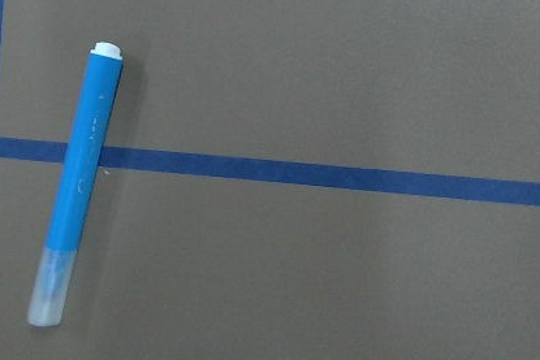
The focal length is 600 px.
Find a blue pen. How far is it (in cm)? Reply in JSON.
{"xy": [104, 64], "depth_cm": 27.7}
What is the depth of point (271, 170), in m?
0.277
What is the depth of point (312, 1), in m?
0.278
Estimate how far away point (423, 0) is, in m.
0.272
